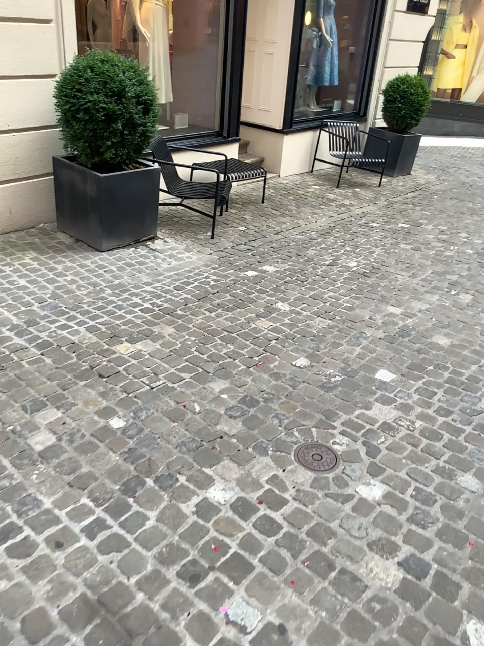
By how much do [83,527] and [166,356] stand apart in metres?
1.19

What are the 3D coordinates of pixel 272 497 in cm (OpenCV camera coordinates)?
(11, 67, 197)

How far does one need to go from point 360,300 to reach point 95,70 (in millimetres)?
2488

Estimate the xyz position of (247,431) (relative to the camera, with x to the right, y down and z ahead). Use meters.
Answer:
(0.03, 0.50, 2.33)

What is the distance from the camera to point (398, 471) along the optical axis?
83.2 inches

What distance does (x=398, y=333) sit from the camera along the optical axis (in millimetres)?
3260

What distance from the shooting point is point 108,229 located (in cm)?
426

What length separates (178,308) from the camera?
346 centimetres

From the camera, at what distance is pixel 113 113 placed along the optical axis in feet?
12.8

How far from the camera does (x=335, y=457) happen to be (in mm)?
2193

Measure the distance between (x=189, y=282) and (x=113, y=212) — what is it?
0.94m

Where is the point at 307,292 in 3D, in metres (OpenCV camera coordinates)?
(0.47, -0.16, 3.80)

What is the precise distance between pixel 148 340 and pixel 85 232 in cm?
162

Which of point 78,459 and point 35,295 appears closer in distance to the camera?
point 78,459

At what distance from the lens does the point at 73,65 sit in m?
3.90

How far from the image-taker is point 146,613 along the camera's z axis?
154cm

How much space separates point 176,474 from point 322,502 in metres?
0.56

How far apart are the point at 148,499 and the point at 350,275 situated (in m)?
2.70

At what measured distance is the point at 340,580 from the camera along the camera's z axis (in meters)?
1.66

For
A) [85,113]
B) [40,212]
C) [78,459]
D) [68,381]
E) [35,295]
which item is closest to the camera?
[78,459]

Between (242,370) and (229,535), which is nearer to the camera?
(229,535)

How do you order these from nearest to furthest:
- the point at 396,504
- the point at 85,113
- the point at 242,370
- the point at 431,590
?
the point at 431,590 < the point at 396,504 < the point at 242,370 < the point at 85,113

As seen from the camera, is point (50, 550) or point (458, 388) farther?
point (458, 388)
